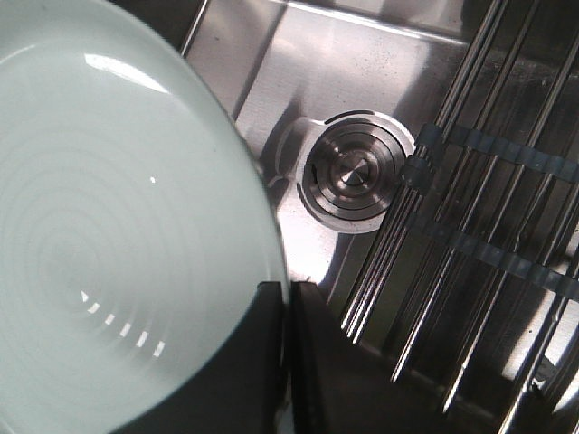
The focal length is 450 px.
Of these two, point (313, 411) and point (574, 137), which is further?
point (574, 137)

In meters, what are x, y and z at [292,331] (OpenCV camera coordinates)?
(0.001, 0.030, 0.103)

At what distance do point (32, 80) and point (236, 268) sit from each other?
0.094 metres

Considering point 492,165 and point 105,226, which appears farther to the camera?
point 492,165

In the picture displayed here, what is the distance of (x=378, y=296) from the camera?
312 millimetres

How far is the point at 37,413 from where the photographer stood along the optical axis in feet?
0.507

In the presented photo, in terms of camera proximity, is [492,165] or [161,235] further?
[492,165]

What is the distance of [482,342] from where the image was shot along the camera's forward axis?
370mm

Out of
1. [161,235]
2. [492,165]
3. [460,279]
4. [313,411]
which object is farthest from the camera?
[460,279]

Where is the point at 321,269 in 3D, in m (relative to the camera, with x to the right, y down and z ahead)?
(0.034, 0.072, 0.475)

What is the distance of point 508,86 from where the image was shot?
421 mm

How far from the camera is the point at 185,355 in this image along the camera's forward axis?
140 mm

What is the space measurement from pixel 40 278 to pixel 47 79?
2.67 inches

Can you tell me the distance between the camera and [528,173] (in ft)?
1.003

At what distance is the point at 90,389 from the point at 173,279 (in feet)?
0.166

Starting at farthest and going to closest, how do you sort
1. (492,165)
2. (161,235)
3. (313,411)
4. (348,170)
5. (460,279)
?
(348,170)
(460,279)
(492,165)
(161,235)
(313,411)

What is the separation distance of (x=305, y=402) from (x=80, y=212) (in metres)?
0.105

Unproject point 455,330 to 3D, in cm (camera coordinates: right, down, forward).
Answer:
(14.5, 11.2, 39.1)

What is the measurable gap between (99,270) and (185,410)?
0.327 ft

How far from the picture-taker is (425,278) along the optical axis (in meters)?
0.388

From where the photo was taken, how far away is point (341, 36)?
0.517 m

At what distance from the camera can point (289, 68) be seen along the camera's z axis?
0.537 metres

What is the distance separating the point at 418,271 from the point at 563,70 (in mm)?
194
